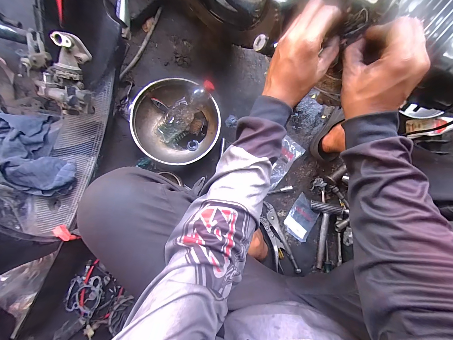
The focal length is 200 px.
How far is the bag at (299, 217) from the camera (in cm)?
65.9
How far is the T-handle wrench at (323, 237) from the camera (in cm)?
64.5
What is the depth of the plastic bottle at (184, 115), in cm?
58.3
